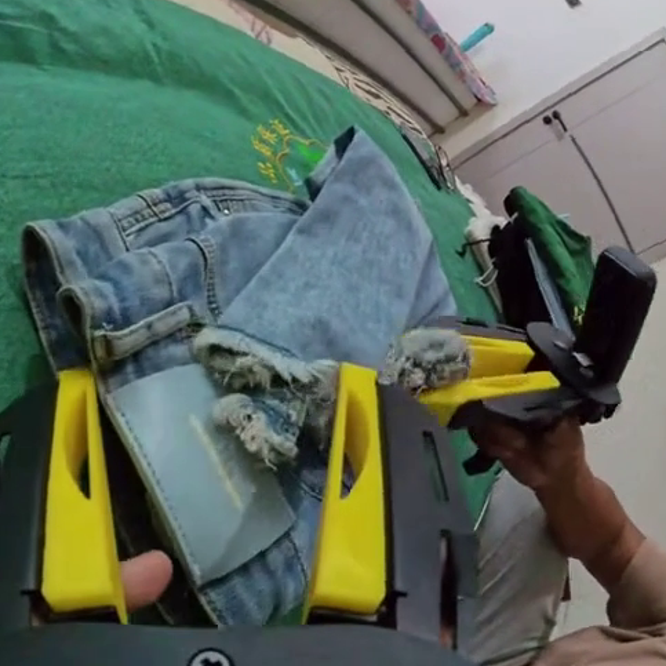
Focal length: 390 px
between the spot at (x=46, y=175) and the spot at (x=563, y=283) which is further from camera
That's the spot at (x=563, y=283).
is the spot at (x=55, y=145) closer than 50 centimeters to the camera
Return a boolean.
true
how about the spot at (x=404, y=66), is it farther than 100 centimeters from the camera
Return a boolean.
true
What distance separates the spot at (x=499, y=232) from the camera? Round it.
Its depth is about 110 centimeters.
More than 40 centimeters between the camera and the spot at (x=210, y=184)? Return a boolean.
false
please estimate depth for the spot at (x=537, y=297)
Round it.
102 centimeters, roughly.
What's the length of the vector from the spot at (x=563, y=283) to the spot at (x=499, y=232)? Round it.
Straight line: 25 centimeters.
